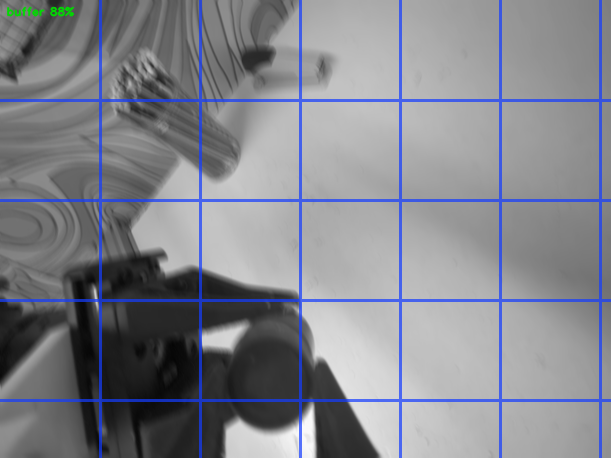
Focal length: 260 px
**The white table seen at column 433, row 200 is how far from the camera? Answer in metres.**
0.286 m

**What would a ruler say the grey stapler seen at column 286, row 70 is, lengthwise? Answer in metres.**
0.146 m

